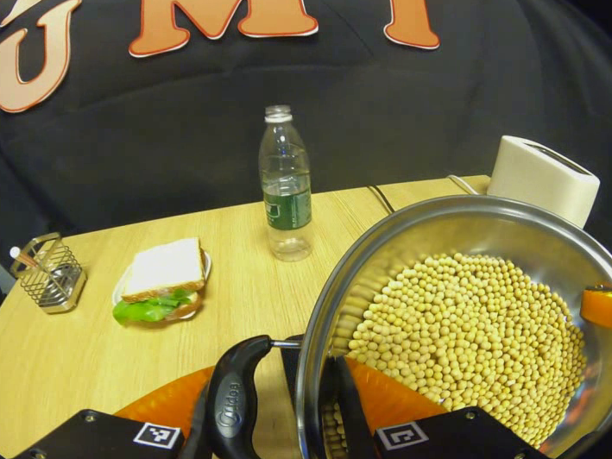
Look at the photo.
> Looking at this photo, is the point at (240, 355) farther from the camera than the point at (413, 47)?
No
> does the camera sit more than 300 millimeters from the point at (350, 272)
No
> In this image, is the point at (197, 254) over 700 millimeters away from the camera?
No
